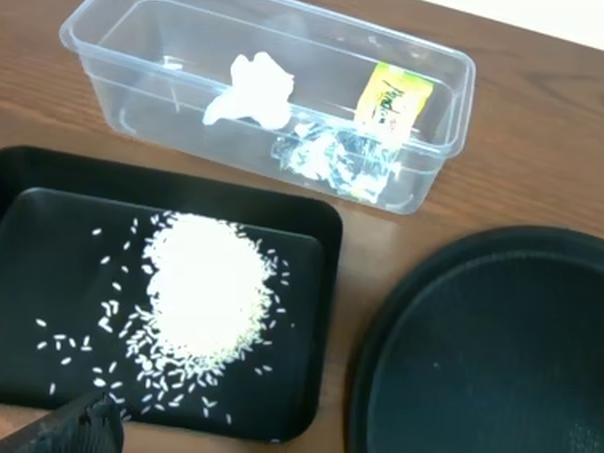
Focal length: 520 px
How far ahead along the tool axis is the shallow black tray at column 5, row 271 from the TCP?
A) 120 mm
B) 253 mm
Answer: B
Horizontal alignment with the shallow black tray at column 5, row 271 requires moving which way, left or right?
A) left
B) right
Answer: A
